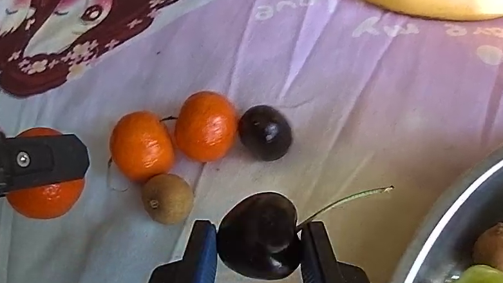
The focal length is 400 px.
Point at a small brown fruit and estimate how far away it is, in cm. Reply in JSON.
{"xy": [502, 247], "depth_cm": 14.2}
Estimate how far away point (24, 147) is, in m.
0.120
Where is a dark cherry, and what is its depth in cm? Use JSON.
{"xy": [259, 244], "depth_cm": 11.3}
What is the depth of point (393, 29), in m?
0.240
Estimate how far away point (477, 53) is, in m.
0.215
